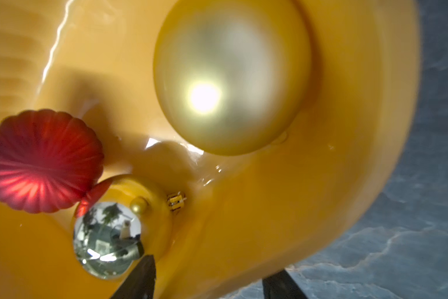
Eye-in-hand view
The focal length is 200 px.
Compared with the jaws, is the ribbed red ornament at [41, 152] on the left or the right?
left
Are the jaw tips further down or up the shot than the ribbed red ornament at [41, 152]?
down
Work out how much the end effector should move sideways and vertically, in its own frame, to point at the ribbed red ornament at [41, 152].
left by 9.3 centimetres, up by 4.1 centimetres
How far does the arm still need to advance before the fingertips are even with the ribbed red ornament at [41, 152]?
3.5 centimetres
